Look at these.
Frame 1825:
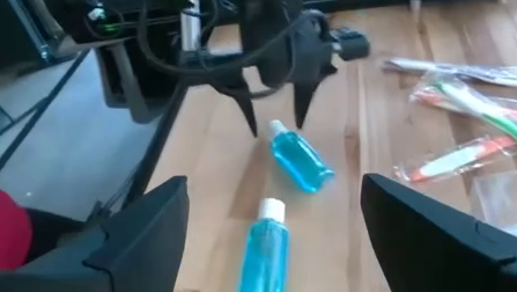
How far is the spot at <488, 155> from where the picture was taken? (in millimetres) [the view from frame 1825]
about 342 millimeters
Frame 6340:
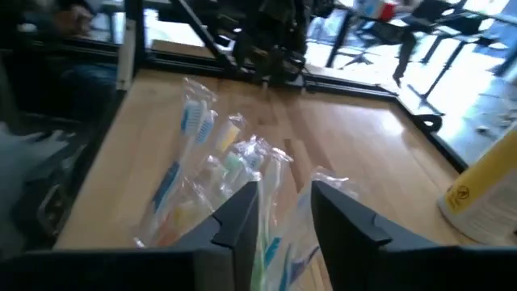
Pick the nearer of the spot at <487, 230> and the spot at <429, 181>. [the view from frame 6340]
the spot at <487, 230>
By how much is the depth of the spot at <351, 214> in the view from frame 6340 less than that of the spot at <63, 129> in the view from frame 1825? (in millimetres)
1788 millimeters
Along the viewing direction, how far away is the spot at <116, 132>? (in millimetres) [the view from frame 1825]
about 1741 millimeters
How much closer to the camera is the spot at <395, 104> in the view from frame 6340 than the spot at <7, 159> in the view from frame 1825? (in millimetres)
1006 millimeters
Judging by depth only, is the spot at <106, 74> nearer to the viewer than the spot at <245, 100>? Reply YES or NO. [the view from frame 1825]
NO
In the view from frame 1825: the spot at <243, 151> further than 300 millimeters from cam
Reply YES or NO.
YES
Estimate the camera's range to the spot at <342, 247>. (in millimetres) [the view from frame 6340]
about 74 millimeters
